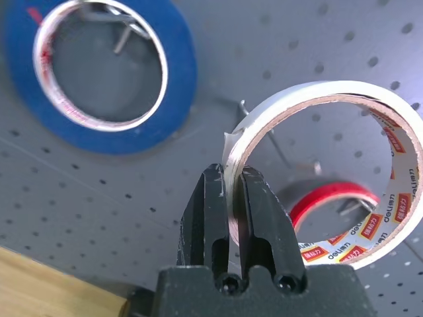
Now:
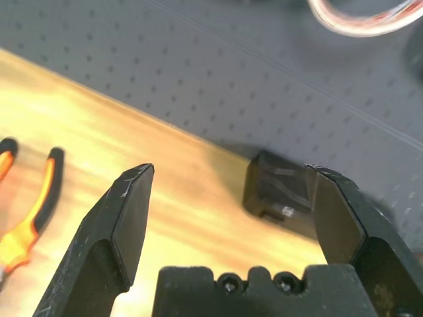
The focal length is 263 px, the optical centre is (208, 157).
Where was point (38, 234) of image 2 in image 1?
out of view
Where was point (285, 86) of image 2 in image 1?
[159, 235]
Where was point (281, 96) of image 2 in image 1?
[156, 243]
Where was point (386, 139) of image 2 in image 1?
hidden
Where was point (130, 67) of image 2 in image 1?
out of view
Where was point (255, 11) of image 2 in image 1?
[127, 172]
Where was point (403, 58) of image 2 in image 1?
hidden
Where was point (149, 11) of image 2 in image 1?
[14, 152]
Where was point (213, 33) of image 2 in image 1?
[85, 182]
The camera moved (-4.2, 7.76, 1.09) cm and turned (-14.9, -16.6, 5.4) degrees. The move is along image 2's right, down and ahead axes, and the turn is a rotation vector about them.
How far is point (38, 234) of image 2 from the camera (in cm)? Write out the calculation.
Match in image 1: out of view, so can't triangulate
Depth ≈ 19.2 cm
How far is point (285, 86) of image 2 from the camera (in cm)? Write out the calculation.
Match in image 1: (159, 235)
Lens distortion: small
With the camera's turn undone = (159, 235) rotated by (14.9, 16.6, -5.4) degrees = (241, 164)
Shift in y = 164 − 86 = 78 px
Pixels from centre = 164 − 157 = 7 px
Depth = (focal length × move down − pixels from centre × move ahead) / shift = (263 × 7.76 − 7 × 1.09) / 78 = (2040.88 − 7.63) / 78 = 2033.25 / 78 = 26.1 cm
